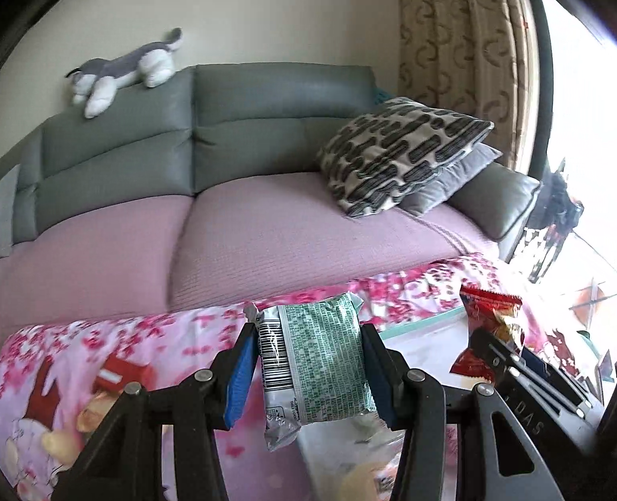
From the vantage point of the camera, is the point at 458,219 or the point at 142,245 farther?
the point at 458,219

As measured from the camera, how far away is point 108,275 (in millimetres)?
348

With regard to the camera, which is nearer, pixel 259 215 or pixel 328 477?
pixel 328 477

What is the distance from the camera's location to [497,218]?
1.710 ft

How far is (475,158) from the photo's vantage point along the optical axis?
0.54 metres

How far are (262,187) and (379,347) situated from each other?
640 mm

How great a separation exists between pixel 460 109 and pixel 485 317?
1151mm

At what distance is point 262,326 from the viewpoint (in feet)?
0.35

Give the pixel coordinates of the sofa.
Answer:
[244,232]

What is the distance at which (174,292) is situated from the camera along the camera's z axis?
0.36 meters

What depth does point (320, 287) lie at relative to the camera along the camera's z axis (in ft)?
1.16

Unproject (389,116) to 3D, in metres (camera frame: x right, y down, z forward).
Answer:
(0.202, -0.340, 0.527)

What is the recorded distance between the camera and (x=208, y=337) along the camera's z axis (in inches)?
10.25

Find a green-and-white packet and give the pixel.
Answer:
(314,359)

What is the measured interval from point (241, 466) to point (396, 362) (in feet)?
0.58

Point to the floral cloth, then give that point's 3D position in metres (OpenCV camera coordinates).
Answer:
(121, 335), at (-0.248, 0.107, 0.238)

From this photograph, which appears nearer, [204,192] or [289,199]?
[289,199]

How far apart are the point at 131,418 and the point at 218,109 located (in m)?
0.96

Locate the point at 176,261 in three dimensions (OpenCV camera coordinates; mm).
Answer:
(-265, 19, 442)

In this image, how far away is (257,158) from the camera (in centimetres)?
77.6
